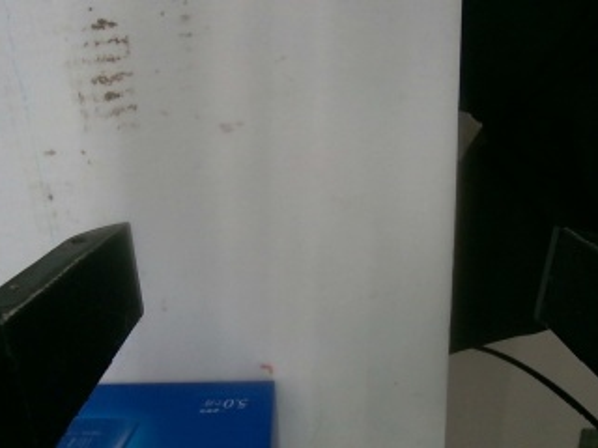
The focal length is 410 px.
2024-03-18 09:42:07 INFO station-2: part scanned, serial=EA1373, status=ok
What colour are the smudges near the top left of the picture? Brown
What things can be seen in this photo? There is a white surface with brown marks, a blue printed item, two dark gripper fingers and a black cable.
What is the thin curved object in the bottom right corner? A black cable
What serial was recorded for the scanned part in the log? The recorded serial was EA1373.
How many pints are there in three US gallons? There are 24 US pints in three US gallons.
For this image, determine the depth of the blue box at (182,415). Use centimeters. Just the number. 28.2
